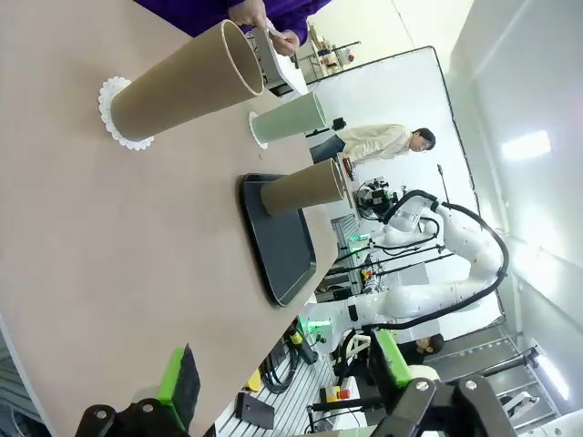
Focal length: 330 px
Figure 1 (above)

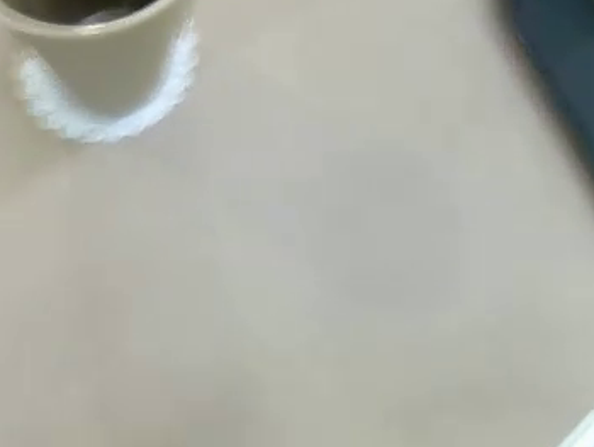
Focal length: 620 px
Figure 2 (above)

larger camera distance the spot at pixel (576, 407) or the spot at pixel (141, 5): spot at pixel (576, 407)
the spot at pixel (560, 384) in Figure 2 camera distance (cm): 39.4
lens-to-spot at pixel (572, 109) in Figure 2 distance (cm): 39.4
